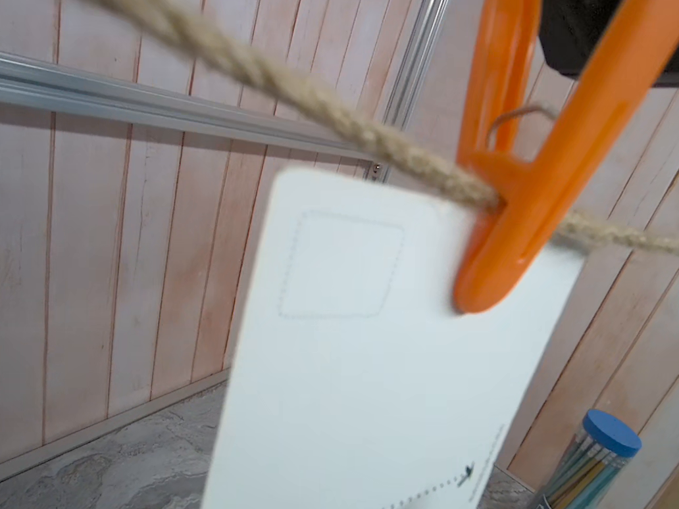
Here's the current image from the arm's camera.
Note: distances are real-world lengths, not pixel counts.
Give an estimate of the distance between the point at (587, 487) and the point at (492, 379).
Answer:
Roughly 55.9 centimeters
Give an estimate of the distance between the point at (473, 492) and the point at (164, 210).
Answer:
Roughly 47.7 centimeters
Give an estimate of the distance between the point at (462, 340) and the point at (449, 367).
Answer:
Roughly 0.7 centimeters
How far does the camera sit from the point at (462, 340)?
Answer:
Roughly 10.0 centimeters
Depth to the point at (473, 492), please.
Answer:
Roughly 13.1 centimeters
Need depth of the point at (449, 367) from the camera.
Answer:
Roughly 10.1 centimeters
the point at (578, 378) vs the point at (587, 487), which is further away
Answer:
The point at (578, 378)
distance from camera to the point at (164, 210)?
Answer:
Roughly 52.5 centimeters
